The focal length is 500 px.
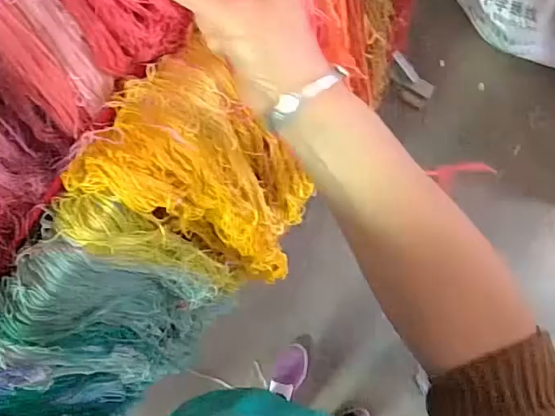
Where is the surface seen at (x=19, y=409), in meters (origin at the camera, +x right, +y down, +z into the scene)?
(-0.262, 0.217, 0.443)

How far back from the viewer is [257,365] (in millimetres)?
1333

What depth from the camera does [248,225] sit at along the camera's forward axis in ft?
1.928

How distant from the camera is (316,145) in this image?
278 mm

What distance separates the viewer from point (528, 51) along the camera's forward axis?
1.336 metres

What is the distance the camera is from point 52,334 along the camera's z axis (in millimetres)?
418

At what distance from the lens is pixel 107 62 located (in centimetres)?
40.6

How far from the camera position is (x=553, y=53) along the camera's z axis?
1293 mm

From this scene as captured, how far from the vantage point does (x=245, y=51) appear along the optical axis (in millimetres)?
263

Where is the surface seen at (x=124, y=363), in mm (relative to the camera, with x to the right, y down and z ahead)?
(-185, 196, 581)

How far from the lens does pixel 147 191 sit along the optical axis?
0.419 meters
